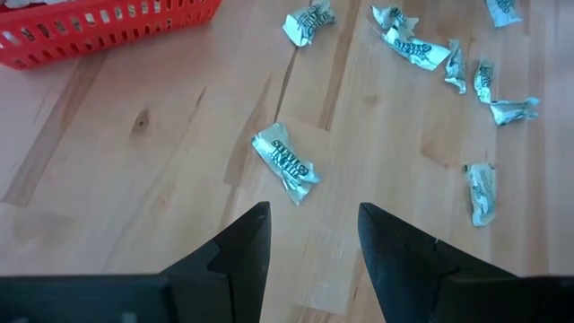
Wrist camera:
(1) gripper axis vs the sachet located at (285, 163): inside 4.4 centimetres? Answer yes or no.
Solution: Yes
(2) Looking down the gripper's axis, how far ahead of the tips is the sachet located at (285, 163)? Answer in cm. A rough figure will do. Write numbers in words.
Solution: Nine centimetres
